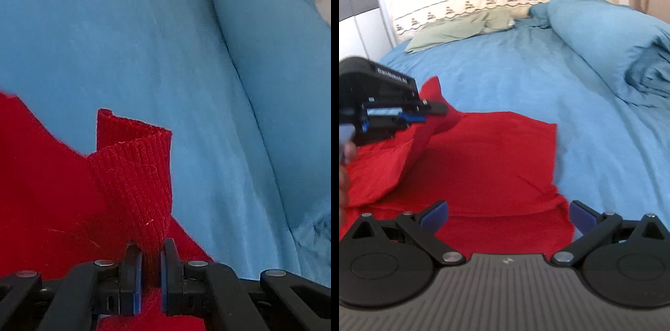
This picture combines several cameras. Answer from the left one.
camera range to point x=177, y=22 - 22.8 inches
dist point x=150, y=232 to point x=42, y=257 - 4.1 inches
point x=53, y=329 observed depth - 2.6 inches
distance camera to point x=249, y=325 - 2.7 inches
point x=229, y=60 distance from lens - 24.4 inches
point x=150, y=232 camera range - 5.1 inches
